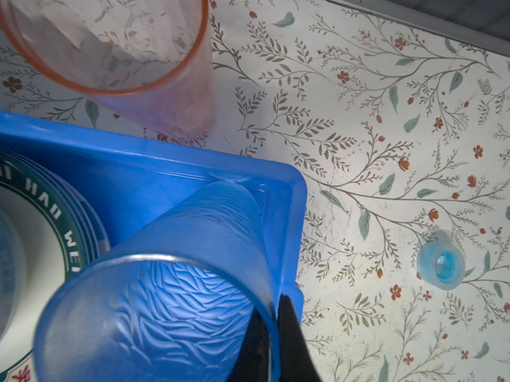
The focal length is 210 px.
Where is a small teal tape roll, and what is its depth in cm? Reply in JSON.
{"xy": [440, 256], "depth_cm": 25.9}
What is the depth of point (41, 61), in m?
0.09
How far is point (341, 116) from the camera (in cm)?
26.0
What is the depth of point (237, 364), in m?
0.06
